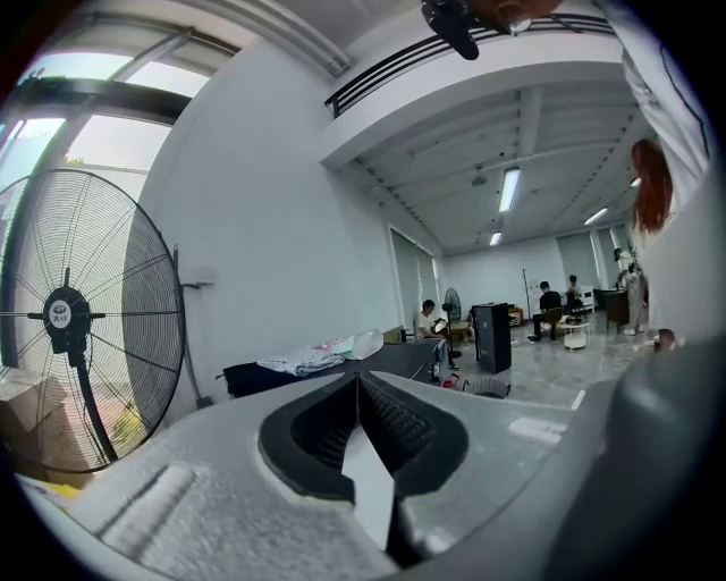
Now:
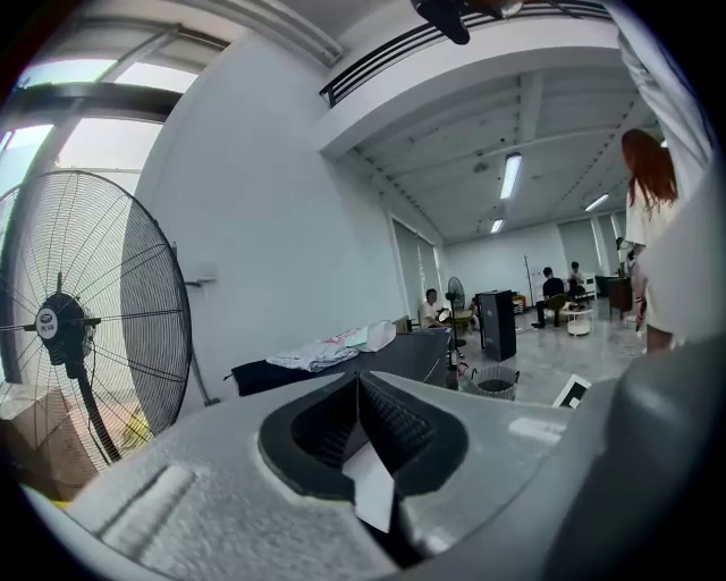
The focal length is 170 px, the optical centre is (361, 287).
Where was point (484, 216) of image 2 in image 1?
[483, 228]
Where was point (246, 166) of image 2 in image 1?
[249, 174]
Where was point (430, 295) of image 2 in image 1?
[427, 306]
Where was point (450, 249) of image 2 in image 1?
[449, 260]
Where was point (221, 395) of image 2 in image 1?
[213, 394]
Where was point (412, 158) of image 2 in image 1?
[412, 170]
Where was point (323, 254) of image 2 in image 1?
[320, 262]
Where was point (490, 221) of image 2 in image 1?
[489, 234]
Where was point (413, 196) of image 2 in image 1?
[413, 208]
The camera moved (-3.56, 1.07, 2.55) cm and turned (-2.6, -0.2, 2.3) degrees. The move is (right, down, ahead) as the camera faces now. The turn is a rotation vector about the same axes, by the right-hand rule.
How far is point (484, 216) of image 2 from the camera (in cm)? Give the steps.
Match in image 1: (483, 228)
Lens distortion: too large to triangulate
Depth ≈ 346.2 cm
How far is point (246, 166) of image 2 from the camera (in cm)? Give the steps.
Match in image 1: (249, 174)
Lens distortion: too large to triangulate
Depth ≈ 75.5 cm
